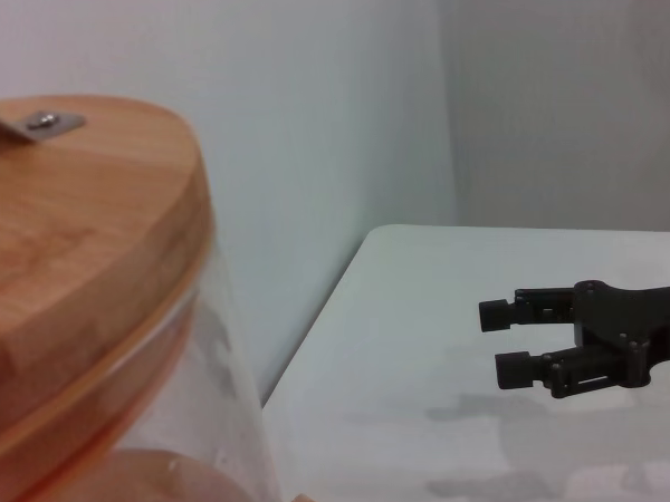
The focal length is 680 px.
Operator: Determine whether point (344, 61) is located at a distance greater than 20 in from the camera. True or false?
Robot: True
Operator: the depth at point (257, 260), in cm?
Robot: 55.4 cm
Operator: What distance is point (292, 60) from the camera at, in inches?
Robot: 22.4 in
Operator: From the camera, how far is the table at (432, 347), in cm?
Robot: 56.3 cm
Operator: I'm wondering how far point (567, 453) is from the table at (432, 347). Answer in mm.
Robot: 141 mm
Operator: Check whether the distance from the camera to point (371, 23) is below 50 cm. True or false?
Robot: False
